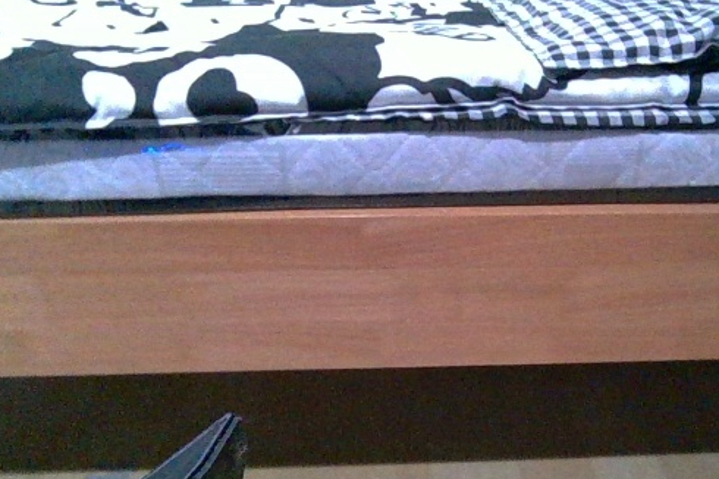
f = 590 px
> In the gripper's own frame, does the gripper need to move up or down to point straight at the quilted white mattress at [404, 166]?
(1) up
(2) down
2
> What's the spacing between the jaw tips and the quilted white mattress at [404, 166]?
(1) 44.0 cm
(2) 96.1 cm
1
